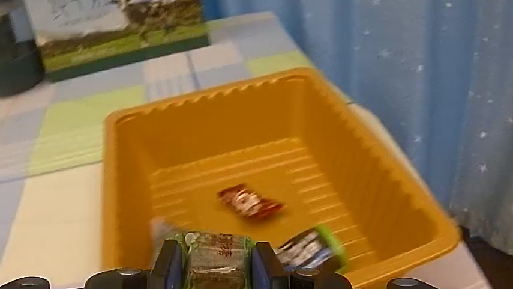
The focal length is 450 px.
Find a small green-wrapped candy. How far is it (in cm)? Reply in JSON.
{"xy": [218, 264], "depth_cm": 13.5}
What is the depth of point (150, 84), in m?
0.637
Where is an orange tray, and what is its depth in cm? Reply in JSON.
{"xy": [338, 114], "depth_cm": 38.2}
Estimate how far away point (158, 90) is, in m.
0.617
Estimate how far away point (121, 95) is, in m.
0.622
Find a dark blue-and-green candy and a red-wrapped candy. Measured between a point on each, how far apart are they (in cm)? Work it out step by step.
Dark blue-and-green candy: at (311, 247), depth ≈ 31.1 cm
Red-wrapped candy: at (249, 202), depth ≈ 37.1 cm
Difference in the image plane ≈ 4.7 cm
Depth difference = 37.1 - 31.1 = 6.0 cm
Straight-line distance = √(difference in the image plane² + depth difference²) = √(4.7² + 6.0²) = 7.6 cm
